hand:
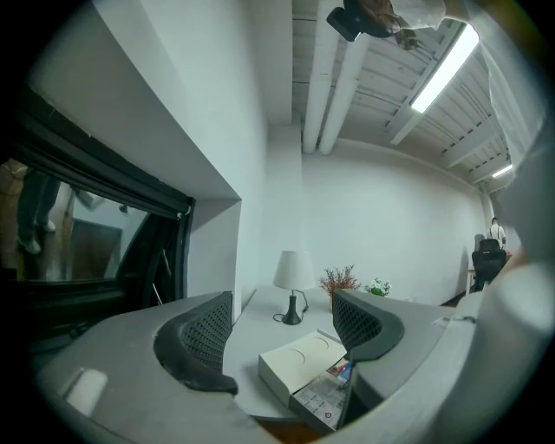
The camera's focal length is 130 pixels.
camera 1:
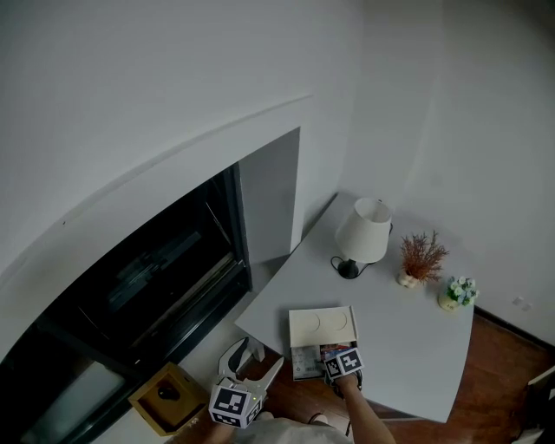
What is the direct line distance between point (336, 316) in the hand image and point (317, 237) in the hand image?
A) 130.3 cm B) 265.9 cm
A
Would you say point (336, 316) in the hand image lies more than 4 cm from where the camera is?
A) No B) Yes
B
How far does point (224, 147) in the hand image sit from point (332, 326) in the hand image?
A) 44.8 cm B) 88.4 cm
B
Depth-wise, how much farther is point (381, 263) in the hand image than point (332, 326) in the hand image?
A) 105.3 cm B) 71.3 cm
B
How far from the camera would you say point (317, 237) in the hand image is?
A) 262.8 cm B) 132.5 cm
B
